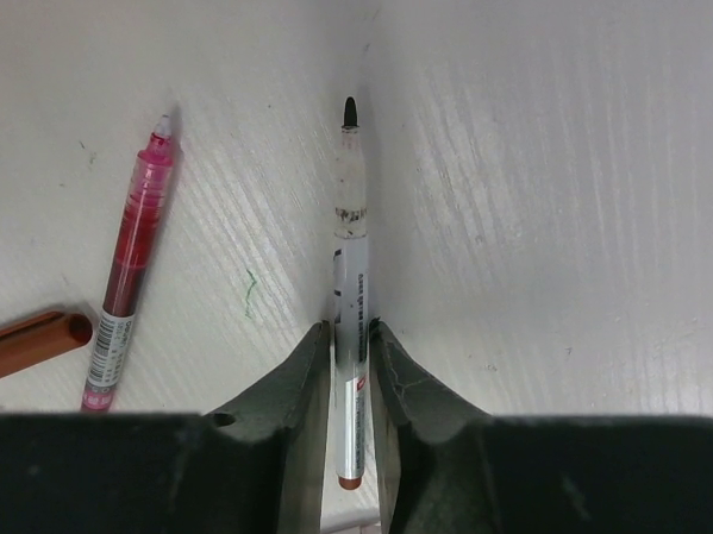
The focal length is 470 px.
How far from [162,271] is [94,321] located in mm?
32

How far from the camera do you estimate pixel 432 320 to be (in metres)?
0.15

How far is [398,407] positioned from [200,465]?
1.98 inches

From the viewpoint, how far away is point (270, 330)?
15.1 centimetres

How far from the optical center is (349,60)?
0.12 metres

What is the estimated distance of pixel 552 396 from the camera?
6.34 inches

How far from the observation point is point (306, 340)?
123 mm

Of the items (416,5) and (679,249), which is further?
(679,249)

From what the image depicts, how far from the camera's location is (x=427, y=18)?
0.373 feet

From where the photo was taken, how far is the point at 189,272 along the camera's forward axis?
0.469ft

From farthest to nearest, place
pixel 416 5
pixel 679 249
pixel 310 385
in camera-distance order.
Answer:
pixel 679 249
pixel 416 5
pixel 310 385

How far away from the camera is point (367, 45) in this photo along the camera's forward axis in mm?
117

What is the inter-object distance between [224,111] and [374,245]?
0.06 metres

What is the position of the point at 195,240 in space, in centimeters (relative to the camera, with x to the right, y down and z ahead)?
(-4.8, -0.8, 13.9)

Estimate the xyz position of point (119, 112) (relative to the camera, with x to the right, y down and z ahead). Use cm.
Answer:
(-6.3, -4.1, 12.4)

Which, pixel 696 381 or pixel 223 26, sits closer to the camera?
pixel 223 26

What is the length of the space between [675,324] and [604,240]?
0.04 meters

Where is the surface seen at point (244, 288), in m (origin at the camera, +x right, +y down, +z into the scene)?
(-0.035, 0.007, 0.145)

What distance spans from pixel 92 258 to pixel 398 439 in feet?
0.40

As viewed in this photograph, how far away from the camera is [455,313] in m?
0.15

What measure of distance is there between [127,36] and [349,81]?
2.22 inches

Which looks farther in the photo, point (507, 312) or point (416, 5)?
point (507, 312)

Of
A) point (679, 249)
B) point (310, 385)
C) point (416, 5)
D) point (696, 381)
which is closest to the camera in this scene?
point (310, 385)
